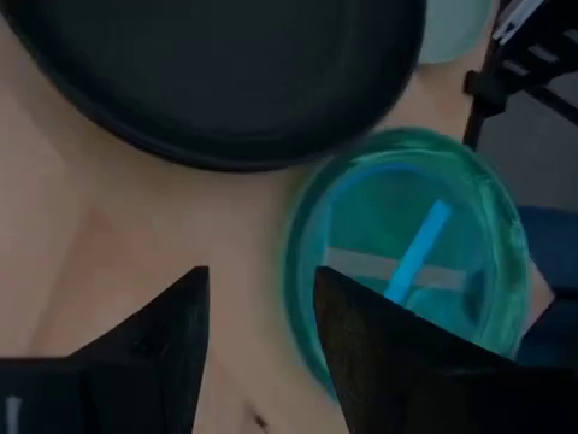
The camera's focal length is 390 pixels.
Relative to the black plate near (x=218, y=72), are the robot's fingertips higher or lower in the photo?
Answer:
Lower.
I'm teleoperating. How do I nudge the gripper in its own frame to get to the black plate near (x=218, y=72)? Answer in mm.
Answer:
17 mm to the left, 58 mm up and 101 mm forward.
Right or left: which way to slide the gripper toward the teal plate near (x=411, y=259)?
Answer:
Right.
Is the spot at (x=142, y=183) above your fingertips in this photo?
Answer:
Yep.
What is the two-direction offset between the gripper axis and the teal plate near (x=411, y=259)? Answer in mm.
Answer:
91 mm to the right and 41 mm down.
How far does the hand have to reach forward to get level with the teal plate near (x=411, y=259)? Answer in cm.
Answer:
Around 10.4 cm.
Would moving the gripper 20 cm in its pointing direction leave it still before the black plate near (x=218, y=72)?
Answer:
Nope.
